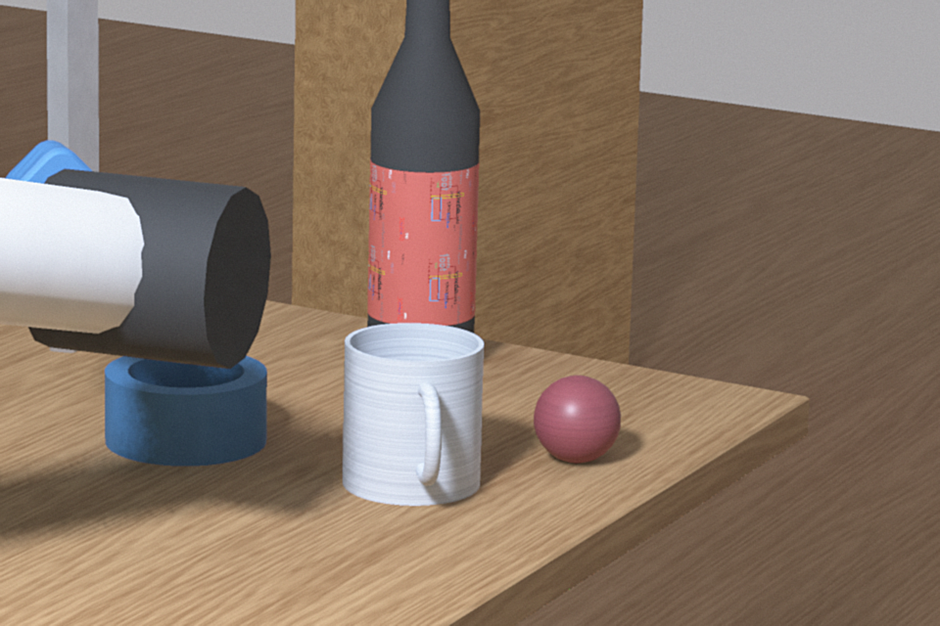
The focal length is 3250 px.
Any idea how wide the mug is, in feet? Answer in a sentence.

The span of the mug from edge to edge is 0.3 feet.

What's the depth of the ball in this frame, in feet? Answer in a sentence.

The ball has a depth from the camera of 6.8 feet.

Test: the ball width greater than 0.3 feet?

no

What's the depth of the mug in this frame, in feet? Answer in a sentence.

In camera coordinates, the mug has a depth of 6.6 feet.

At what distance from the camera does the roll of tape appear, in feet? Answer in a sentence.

In this image, the depth of the roll of tape is roughly 6.8 feet.

